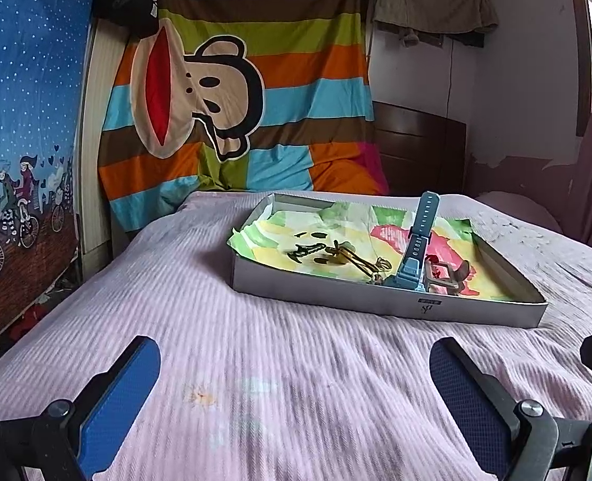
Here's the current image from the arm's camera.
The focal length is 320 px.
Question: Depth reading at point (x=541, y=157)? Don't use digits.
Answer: One thousand one hundred thirty-six millimetres.

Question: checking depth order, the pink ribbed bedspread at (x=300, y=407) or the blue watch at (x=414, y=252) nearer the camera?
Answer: The pink ribbed bedspread.

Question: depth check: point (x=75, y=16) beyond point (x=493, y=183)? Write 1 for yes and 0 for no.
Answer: 0

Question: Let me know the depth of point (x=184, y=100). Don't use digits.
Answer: One thousand two hundred seventy-eight millimetres.

